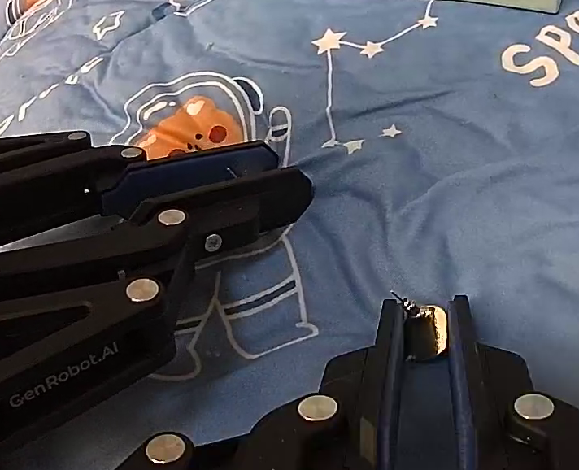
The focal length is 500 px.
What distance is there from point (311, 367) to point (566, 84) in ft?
0.383

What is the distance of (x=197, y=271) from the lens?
14.9 cm

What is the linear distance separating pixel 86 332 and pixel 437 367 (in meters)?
0.079

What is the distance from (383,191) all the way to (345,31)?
7.8 cm

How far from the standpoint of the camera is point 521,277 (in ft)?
0.381

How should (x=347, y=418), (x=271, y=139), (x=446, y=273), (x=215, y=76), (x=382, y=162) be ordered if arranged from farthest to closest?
(x=215, y=76) → (x=271, y=139) → (x=382, y=162) → (x=446, y=273) → (x=347, y=418)

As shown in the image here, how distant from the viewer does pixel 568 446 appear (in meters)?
0.062

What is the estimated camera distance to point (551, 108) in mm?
135

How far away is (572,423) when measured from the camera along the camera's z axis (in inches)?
2.62

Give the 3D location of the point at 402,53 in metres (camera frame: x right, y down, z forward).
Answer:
(0.039, -0.065, 0.168)

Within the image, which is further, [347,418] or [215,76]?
[215,76]

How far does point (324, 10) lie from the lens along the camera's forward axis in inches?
7.74

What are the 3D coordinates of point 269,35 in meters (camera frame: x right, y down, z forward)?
(-0.011, -0.083, 0.200)

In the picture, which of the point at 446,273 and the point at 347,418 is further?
the point at 446,273

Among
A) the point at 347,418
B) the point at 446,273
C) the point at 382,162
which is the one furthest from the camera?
the point at 382,162

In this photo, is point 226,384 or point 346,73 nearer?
point 226,384

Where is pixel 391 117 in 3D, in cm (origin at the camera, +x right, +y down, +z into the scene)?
(3.2, -3.8, 15.6)

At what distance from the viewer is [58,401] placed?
0.086 metres

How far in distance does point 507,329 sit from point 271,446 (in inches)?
2.66

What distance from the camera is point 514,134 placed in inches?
5.34

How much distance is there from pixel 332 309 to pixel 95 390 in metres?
0.065

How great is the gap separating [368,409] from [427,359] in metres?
0.036

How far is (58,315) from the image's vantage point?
94 millimetres
